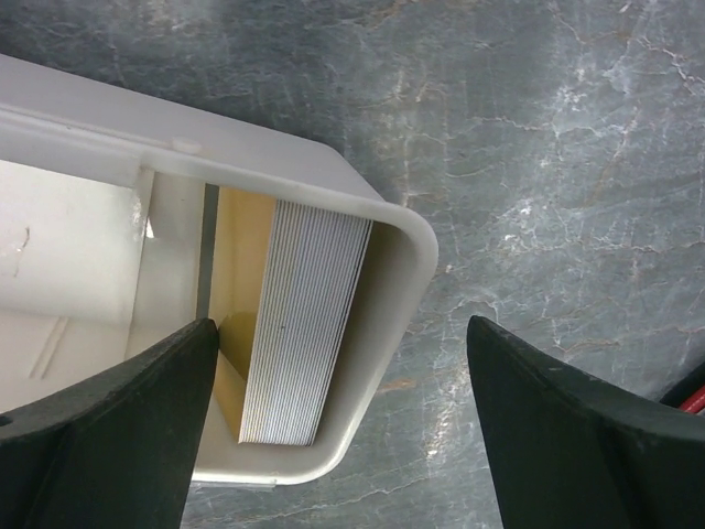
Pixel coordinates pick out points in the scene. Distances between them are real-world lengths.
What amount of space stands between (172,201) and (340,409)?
0.08m

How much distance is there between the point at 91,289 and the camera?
159 millimetres

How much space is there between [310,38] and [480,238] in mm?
99

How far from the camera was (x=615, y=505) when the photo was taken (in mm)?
67

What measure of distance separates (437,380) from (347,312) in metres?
0.12

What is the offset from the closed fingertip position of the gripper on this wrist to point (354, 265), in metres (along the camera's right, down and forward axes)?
(0.004, -0.019, -0.032)

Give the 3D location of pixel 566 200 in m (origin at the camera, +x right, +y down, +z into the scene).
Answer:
(0.085, -0.026, 0.190)

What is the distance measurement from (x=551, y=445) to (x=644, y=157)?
147mm

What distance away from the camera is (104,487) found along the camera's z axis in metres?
0.08

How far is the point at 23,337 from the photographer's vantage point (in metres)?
0.15

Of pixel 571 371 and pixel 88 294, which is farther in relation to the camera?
pixel 88 294

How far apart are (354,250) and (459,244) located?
0.282ft

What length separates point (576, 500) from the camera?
0.08 meters

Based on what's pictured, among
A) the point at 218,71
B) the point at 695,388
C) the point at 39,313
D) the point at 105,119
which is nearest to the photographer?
the point at 105,119

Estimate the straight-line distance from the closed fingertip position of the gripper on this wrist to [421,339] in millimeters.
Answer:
75

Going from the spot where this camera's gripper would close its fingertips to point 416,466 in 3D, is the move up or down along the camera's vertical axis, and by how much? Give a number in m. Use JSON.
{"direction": "down", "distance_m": 0.093}

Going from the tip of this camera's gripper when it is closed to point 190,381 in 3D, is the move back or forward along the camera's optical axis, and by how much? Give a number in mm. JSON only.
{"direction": "back", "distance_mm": 30}

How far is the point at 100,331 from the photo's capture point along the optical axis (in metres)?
0.16

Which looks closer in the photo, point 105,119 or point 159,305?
point 105,119

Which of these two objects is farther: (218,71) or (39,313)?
(39,313)

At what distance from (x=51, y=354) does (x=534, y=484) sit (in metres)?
0.14

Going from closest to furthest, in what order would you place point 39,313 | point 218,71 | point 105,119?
1. point 105,119
2. point 218,71
3. point 39,313

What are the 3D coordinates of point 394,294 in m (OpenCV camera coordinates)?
(0.010, 0.007, 0.118)

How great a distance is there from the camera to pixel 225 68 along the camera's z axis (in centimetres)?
13.9

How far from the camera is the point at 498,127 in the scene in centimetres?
16.7

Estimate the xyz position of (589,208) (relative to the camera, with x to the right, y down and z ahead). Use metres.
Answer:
(0.097, -0.023, 0.194)

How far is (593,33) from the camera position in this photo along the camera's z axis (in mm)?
156
